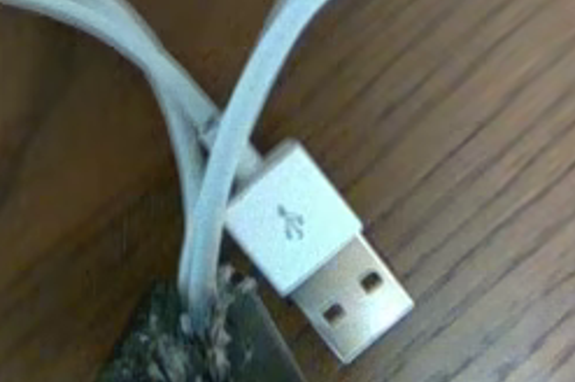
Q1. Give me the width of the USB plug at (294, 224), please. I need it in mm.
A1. Approximately 13 millimeters

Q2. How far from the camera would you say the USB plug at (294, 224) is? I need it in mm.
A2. Approximately 94 millimeters

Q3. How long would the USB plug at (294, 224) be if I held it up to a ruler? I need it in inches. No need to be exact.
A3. Approximately 1 inch

